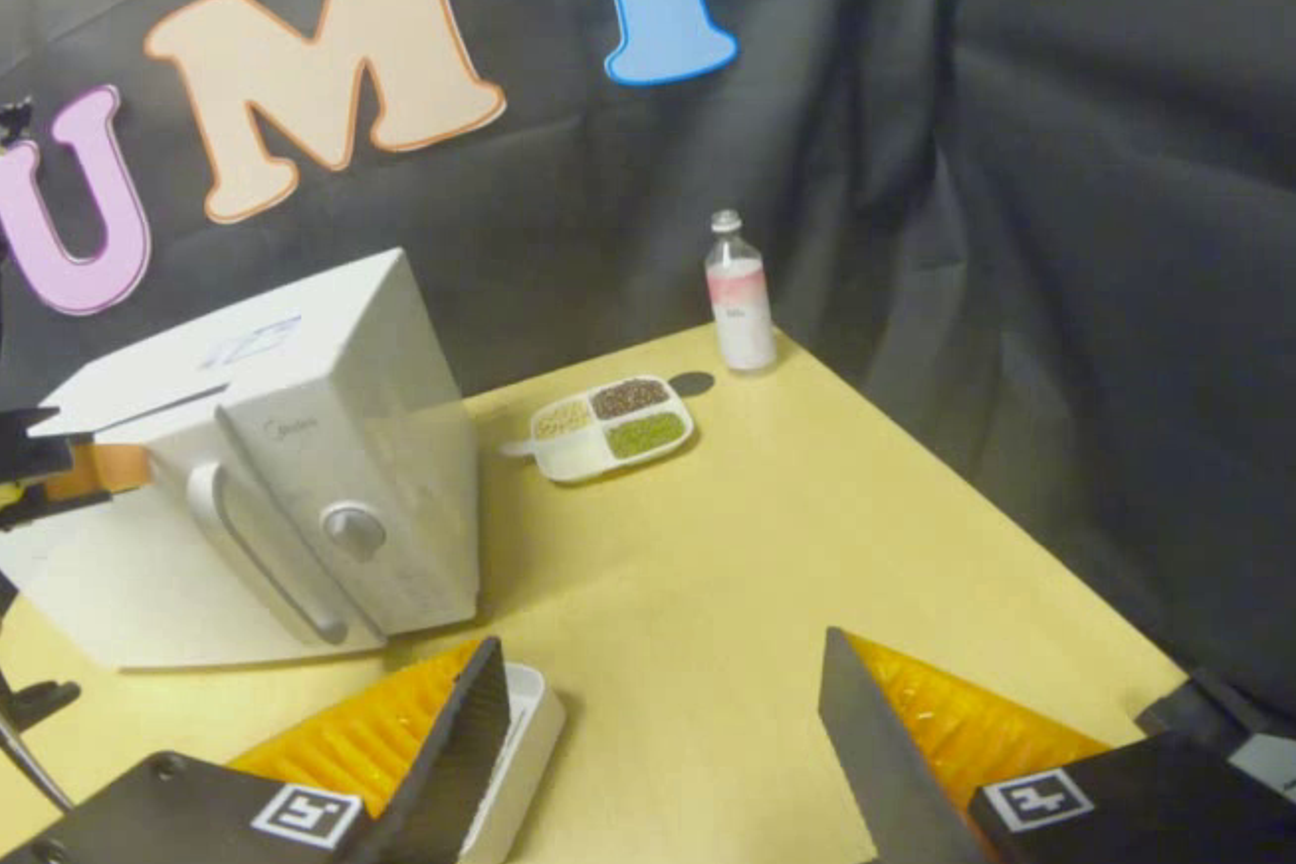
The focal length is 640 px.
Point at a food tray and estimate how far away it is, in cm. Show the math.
Pixel: (613, 427)
Opposite edges: (528, 453), (685, 406)
Span in the image = sqrt((685 - 528)^2 + (453 - 406)^2) = 164 px
True span ≈ 16.8 cm
Depth = focal length * true span / span in the image = 640 * 16.8 / 164 = 65.6 cm
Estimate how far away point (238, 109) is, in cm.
53.3
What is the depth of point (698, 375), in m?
0.72
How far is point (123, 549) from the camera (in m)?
0.33
